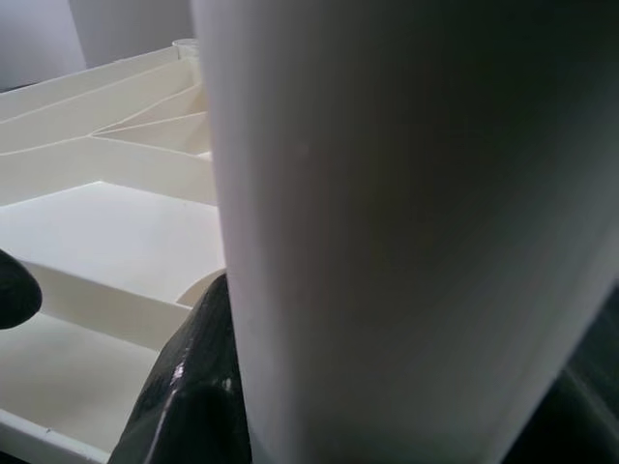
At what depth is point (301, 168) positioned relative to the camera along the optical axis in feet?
0.17

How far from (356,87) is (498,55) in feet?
0.05

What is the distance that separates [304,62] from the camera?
4.6cm

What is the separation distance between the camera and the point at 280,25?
1.81 inches

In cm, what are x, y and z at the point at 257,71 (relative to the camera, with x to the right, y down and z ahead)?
(-0.7, -2.0, 5.1)

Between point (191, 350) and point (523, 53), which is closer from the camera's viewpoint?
point (523, 53)

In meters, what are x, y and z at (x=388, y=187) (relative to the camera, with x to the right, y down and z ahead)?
(0.010, -0.005, 0.047)

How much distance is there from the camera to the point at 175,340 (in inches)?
2.64

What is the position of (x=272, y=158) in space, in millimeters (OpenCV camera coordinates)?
(-5, -9, 53)

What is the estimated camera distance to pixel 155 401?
5.7 centimetres

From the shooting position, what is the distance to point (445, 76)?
41mm

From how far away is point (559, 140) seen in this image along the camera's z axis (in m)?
0.04

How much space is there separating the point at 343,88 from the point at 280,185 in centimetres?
1.6

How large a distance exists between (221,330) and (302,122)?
36 millimetres

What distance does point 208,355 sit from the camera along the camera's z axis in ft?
0.20

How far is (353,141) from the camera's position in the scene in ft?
0.15

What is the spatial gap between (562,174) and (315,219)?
0.099ft

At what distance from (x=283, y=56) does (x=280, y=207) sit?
0.02m
